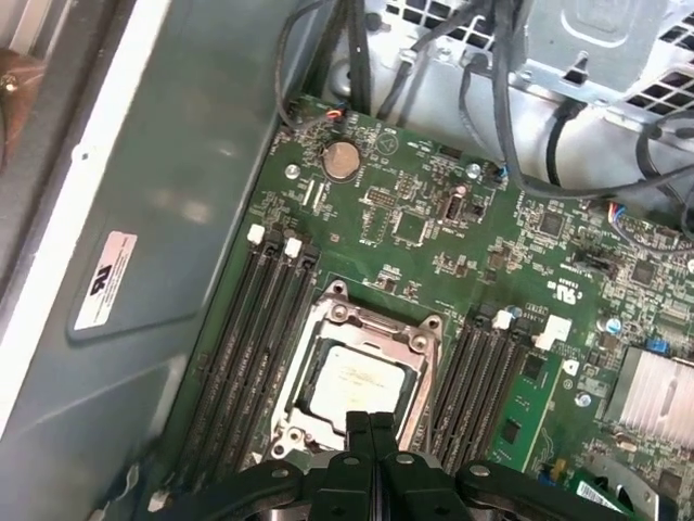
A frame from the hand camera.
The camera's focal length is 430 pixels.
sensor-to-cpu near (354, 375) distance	22.8 centimeters
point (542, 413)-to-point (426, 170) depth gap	3.8 centimeters
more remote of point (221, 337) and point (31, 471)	point (221, 337)
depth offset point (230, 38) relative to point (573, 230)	-9.0 centimeters
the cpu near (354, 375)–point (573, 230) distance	14.6 centimeters
